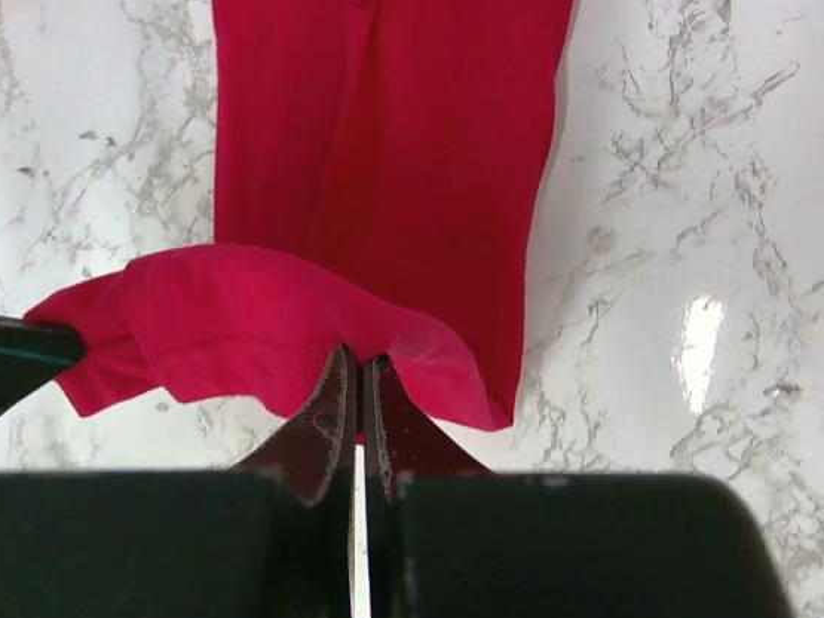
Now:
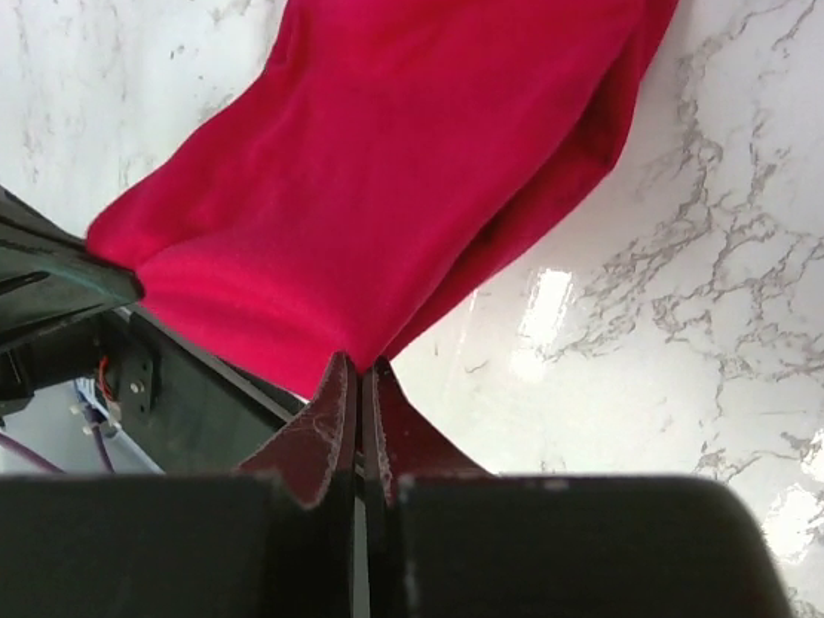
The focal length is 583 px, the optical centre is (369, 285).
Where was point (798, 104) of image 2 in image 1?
[604, 383]
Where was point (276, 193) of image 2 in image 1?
hidden
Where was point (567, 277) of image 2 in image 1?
hidden
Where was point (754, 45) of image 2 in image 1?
[569, 345]
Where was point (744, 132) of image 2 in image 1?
[576, 401]
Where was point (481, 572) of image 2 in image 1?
on the gripper
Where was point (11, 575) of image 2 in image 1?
on the gripper
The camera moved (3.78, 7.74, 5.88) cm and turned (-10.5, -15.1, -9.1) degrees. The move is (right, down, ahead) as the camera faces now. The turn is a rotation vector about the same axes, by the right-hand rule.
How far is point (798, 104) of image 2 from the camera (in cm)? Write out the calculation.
In image 1: (604, 383)
Lens distortion: small
With the camera's turn undone = (604, 383) rotated by (10.5, 15.1, 9.1) degrees = (787, 336)
Parallax in y = 336 - 104 = 232 px
Pixels from centre = 336 - 285 = 51 px
Depth = (focal length * move down - pixels from centre * move ahead) / parallax = (583 * 7.74 - 51 * 5.88) / 232 = (4512.42 - 299.88) / 232 = 4212.54 / 232 = 18.2 cm
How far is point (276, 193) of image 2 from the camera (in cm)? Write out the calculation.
In image 1: hidden, so can't triangulate
Estimated depth ~ 24.8 cm
